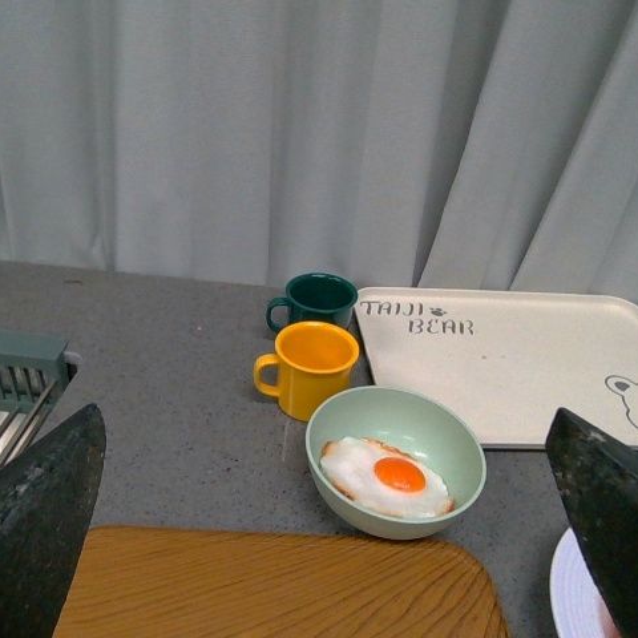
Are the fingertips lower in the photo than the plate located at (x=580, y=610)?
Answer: no
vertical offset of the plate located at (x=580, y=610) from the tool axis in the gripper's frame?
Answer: 24.9 centimeters down
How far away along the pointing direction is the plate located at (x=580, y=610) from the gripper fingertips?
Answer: 11.5 centimeters
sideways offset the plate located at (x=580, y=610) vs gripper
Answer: 18.0 centimeters right
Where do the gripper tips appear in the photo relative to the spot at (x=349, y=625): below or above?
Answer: above
